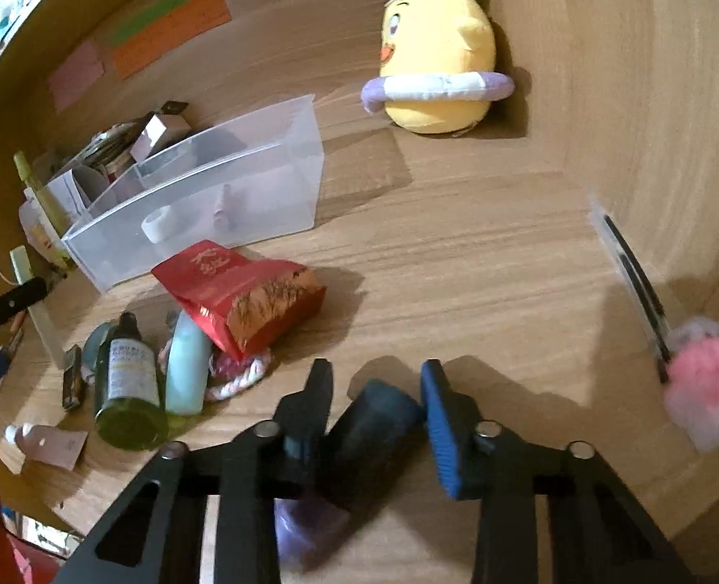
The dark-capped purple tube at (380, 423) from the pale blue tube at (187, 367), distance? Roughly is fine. Approximately 4 inches
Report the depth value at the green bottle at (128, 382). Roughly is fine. Approximately 5 inches
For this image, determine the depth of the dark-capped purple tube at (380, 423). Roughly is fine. Approximately 4 inches
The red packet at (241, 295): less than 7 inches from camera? Yes
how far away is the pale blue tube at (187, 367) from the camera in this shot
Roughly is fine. Approximately 6 inches
